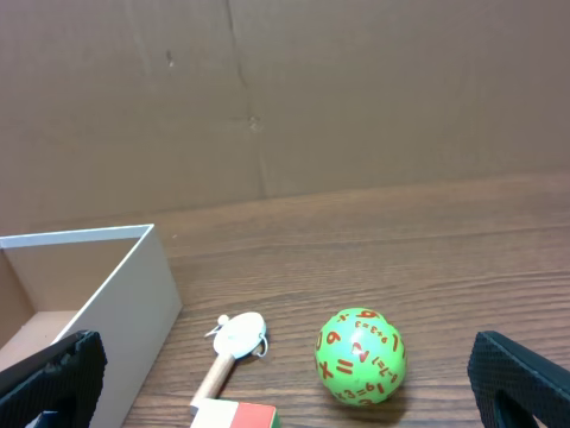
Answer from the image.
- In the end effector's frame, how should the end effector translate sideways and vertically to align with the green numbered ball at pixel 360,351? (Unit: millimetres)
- 51mm right, 117mm down.
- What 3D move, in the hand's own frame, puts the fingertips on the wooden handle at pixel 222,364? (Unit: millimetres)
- 50mm left, 177mm down, 167mm forward.
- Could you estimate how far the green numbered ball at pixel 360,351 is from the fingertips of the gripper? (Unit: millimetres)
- Approx. 176mm.
